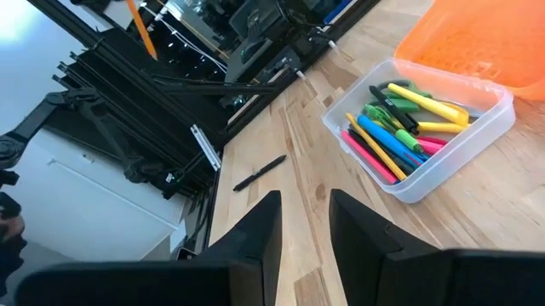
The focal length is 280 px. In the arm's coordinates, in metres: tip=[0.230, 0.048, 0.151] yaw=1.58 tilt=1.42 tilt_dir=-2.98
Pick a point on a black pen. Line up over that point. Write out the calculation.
Black pen: at (260, 172)
Spot straight below the gripper: below the picture
Error right in the picture ≈ -0.209 m
Error up in the picture ≈ 0.347 m
Picture right, in the arm's axes = (cos(yaw), sin(yaw)) = (cos(1.58), sin(1.58)) = (-0.009, 1.000)
Picture up, in the arm's axes = (-sin(yaw), cos(yaw)) = (-1.000, -0.009)
Move = error right * picture right + error up * picture up = -0.209 * (-0.009, 1.000) + 0.347 * (-1.000, -0.009) = (-0.345, -0.212) m
Target = tip + move = (0.230, 0.048) + (-0.345, -0.212) = (-0.115, -0.164) m
Distance to move = sqrt((-0.345)^2 + (-0.212)^2) = 0.405 m
Lined up before the move (within 0.02 m)? 0.405 >= 0.02, so no
